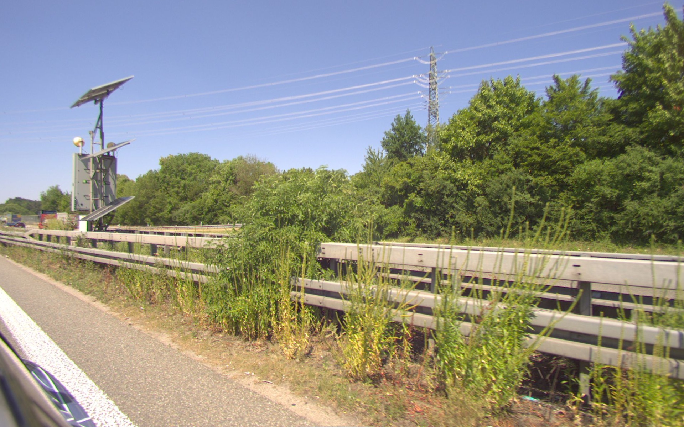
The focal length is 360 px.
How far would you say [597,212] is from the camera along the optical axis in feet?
69.8

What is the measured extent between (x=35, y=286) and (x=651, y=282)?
10.8 m

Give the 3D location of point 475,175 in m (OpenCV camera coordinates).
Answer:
(10.22, -2.66, 26.16)

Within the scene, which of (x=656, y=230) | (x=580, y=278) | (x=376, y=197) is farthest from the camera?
(x=656, y=230)

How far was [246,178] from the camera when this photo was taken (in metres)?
68.8

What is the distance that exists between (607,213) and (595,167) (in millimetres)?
2728

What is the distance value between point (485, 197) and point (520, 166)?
125 inches

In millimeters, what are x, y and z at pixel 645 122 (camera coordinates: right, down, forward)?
(17545, -4948, 20199)

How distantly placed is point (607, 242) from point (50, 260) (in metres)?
26.3

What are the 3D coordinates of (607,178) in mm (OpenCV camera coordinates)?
(15621, -1911, 20534)

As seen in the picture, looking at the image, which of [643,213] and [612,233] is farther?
[612,233]

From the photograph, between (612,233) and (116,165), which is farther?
(612,233)

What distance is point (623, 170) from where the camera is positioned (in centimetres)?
1973

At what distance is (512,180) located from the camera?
2414cm

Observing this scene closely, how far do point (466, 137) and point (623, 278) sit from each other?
2728cm

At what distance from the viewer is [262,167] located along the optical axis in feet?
229

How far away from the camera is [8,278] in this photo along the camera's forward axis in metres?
9.48

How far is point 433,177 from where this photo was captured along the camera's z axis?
28.4m

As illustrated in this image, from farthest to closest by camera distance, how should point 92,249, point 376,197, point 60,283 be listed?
point 92,249 → point 60,283 → point 376,197

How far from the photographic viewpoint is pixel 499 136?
88.0ft

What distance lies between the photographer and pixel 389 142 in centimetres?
5362

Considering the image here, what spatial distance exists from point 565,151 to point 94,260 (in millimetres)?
25848

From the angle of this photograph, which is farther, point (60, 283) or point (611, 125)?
point (611, 125)
